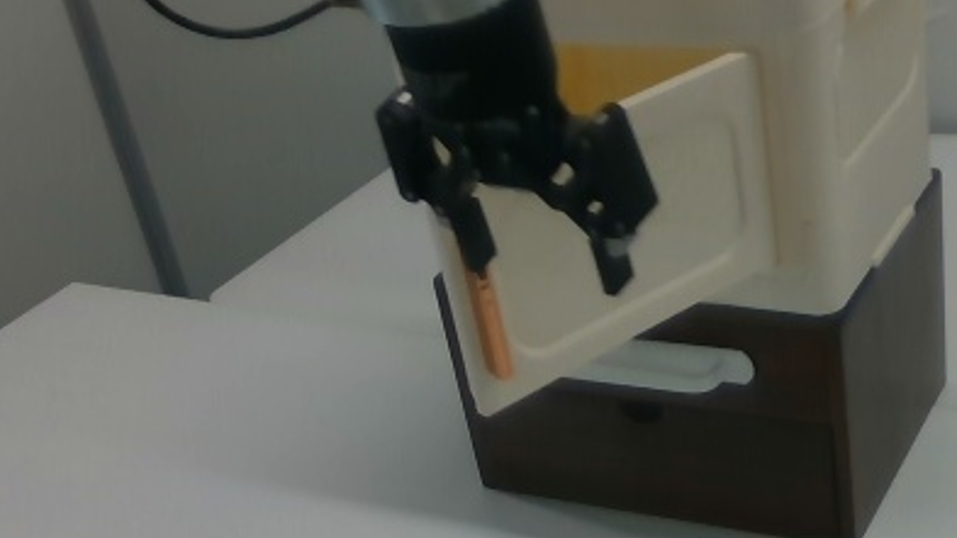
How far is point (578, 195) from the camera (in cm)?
74.2
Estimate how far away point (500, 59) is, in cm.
68.8
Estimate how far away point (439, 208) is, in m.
0.796
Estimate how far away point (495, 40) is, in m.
0.682
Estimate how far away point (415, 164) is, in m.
0.787
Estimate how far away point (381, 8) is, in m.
0.670
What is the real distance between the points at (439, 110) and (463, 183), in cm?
6.8
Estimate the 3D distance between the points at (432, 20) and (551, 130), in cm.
7.8
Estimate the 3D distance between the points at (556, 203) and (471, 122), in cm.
6.1
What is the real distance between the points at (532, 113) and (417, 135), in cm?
8.8
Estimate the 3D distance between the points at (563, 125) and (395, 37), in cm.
8.9
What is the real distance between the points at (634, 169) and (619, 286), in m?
0.073
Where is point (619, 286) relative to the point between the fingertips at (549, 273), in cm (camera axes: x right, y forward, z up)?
3.9, -2.8, -1.0
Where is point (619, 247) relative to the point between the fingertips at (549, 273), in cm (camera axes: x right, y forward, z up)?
4.0, -4.8, 0.8
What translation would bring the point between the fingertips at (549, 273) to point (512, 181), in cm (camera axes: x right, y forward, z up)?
-1.5, -5.3, 4.1
